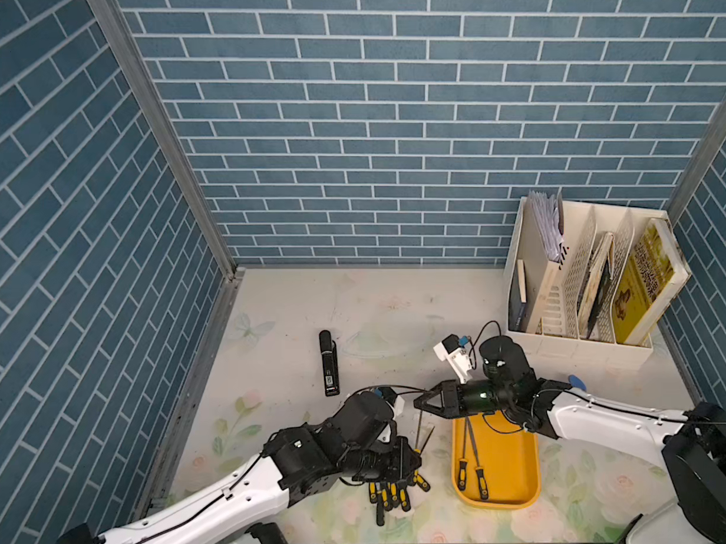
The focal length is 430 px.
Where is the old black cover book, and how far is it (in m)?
(592, 305), 1.039 m
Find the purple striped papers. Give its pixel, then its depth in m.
(547, 208), 0.936 m
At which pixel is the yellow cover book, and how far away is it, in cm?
(658, 274), 90.1 cm
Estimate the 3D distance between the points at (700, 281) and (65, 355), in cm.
128.6
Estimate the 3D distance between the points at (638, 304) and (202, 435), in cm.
99.5
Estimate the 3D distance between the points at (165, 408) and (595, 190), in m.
1.133
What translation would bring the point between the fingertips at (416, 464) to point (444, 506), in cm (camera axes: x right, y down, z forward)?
5.2, 11.0, 8.1
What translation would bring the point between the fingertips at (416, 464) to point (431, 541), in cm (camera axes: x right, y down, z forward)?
2.5, 15.6, 4.1
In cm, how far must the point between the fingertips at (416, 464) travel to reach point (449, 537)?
17.2
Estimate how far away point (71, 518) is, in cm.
69.9
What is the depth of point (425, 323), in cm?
111.6
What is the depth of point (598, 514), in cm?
82.4
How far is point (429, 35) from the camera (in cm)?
81.2
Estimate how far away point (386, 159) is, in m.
1.014
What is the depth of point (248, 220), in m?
1.148
